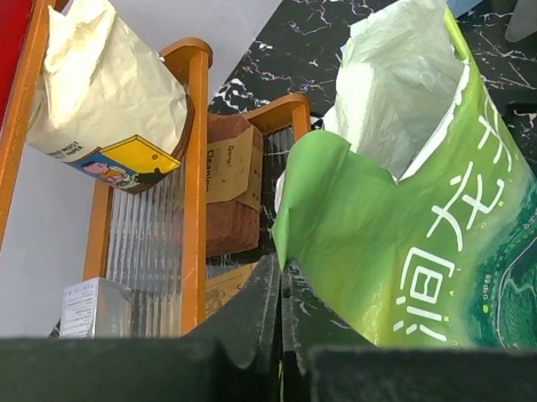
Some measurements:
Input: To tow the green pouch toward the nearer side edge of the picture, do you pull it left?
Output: no
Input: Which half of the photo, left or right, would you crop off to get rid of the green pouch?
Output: right
